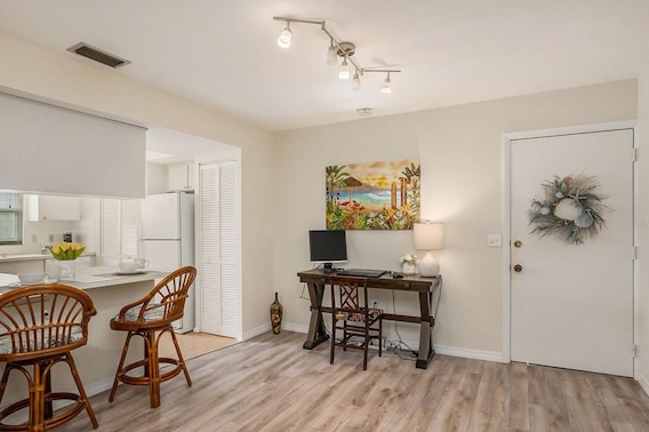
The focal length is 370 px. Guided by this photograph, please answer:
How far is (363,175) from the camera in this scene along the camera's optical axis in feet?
13.9

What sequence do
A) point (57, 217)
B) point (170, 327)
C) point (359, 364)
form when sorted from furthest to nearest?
point (57, 217), point (359, 364), point (170, 327)

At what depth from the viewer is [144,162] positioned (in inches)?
134

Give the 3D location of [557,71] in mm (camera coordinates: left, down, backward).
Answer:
(-1839, -1141, -2986)

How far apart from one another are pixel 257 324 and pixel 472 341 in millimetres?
2427

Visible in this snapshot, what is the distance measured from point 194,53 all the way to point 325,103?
4.78 feet

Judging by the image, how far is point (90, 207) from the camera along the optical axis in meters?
5.48

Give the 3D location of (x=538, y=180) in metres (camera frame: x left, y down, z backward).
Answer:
(-1.99, -0.33, -3.48)

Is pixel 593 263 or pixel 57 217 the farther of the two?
pixel 57 217

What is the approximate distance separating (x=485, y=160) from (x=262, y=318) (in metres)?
3.11

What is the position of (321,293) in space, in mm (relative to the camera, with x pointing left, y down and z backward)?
(34, 864, -4088)

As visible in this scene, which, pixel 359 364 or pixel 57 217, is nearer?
pixel 359 364

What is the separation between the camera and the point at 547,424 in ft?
7.98

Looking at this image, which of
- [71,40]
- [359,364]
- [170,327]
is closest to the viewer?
[71,40]

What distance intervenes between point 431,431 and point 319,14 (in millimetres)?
2650

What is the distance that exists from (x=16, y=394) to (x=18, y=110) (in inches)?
75.3

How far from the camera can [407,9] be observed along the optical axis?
2.12 m

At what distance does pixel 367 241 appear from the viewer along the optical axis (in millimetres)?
4207

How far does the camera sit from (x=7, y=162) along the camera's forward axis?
2439 mm

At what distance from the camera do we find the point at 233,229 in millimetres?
4350

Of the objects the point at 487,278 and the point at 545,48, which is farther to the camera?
the point at 487,278

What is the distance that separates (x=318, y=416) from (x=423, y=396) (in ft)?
2.85

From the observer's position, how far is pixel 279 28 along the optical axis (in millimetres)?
2286
